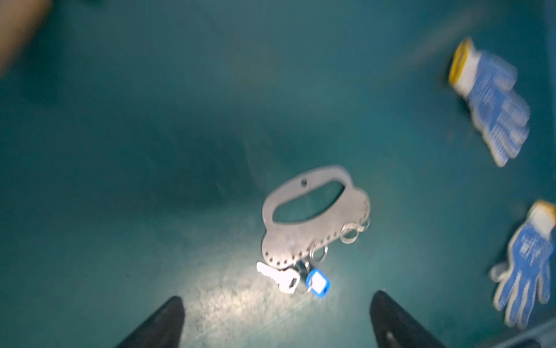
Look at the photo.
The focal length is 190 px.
The TCP must translate sideways to align with the keys at pixel (x=279, y=277), by 0.9 cm to the right.
The gripper's remaining advance to be level with the keys at pixel (x=279, y=277) is 9.8 cm.
